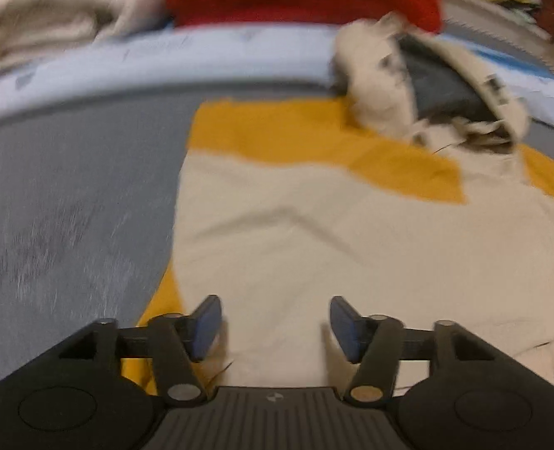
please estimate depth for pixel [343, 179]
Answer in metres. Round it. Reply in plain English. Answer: From the viewpoint of this photo, pixel [343, 179] is 0.28 metres away.
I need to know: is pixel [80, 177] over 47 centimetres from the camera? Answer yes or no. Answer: No.
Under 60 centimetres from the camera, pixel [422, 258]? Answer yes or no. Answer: Yes.
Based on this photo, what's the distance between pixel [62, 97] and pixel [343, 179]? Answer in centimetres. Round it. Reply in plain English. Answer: Straight-line distance, pixel [62, 97] to pixel [343, 179]: 45 centimetres.
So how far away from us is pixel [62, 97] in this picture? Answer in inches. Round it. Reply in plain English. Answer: Pixel [62, 97] has a depth from the camera of 15 inches.
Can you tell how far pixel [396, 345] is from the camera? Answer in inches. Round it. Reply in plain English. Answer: From the viewpoint of this photo, pixel [396, 345] is 3 inches away.
